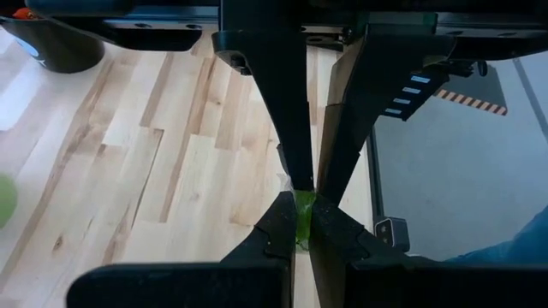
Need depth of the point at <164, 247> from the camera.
38.0 centimeters.
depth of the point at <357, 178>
48.4 centimeters.
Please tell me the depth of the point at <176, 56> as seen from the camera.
54.7 centimeters.
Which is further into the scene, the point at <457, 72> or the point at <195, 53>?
The point at <457, 72>.
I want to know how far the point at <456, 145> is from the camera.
189.6 centimeters.
